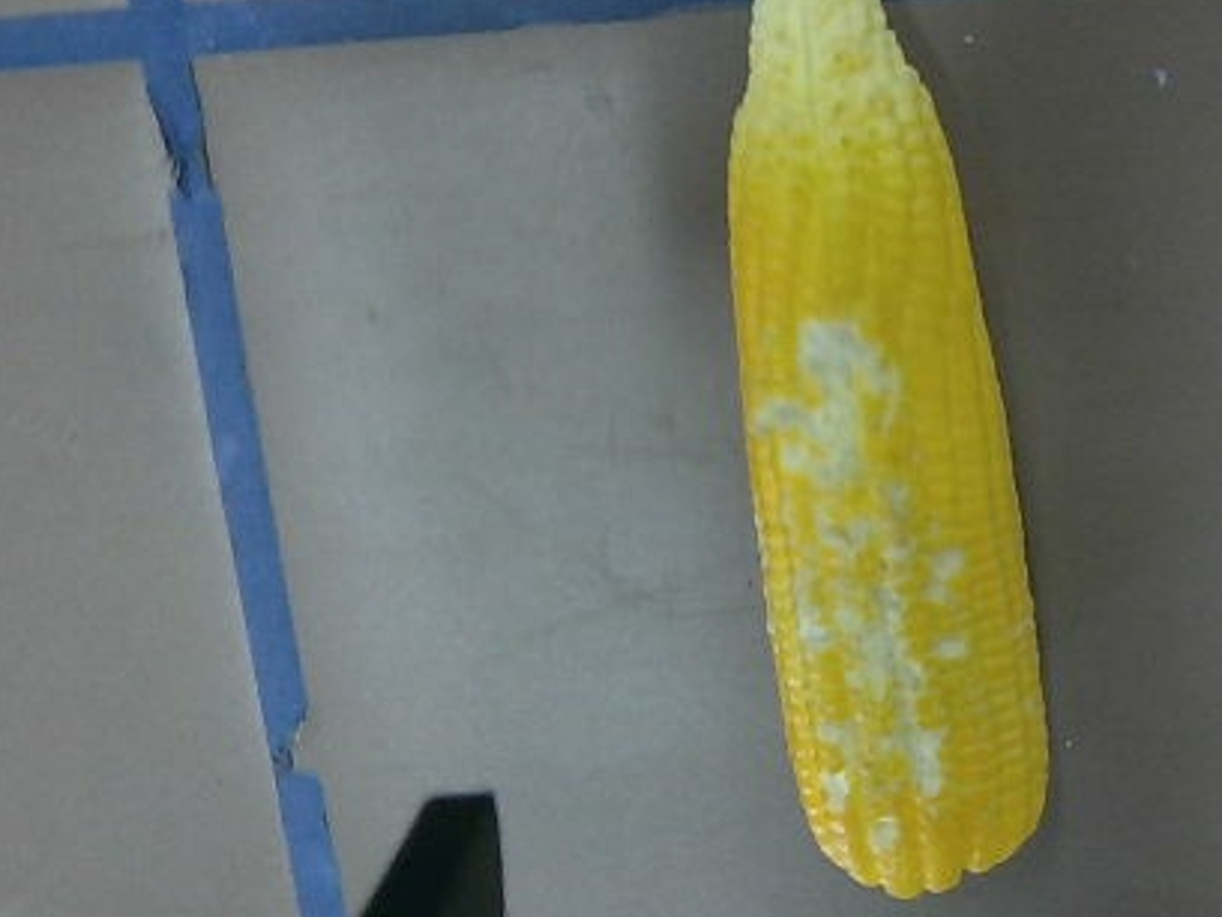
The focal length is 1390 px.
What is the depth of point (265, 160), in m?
0.27
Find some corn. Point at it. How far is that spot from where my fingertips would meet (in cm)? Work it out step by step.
Where the fingertips would meet: pixel (912, 821), depth: about 16.0 cm
Corn: pixel (873, 406), depth: about 24.3 cm
Ahead = object depth - fingertip depth = 24.3 - 16.0 = 8.3 cm
Right of the fingertips: about -0.1 cm
Down from the fingertips: about -4.3 cm
Total distance = sqrt(ahead^2 + right^2 + down^2) = sqrt(8.3^2 + (-0.1)^2 + (-4.3)^2) = 9.3 cm
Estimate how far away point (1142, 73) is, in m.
0.27
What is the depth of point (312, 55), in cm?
26.5
